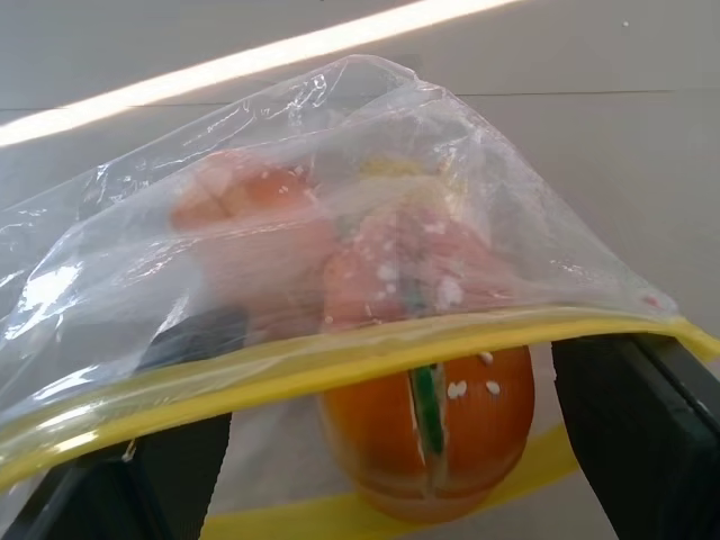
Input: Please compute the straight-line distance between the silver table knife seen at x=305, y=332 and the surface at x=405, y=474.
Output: not in frame
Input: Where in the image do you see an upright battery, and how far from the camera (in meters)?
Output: no upright battery in this image
